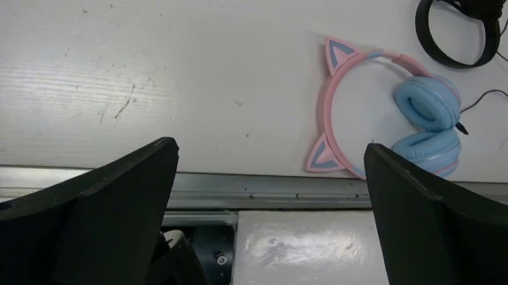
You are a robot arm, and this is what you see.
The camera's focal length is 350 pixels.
forward reach from the fingertips to the pink headband seen at 342,56: 0.253 meters
gripper lateral delta to the pink headband seen at 342,56: 0.080 meters right
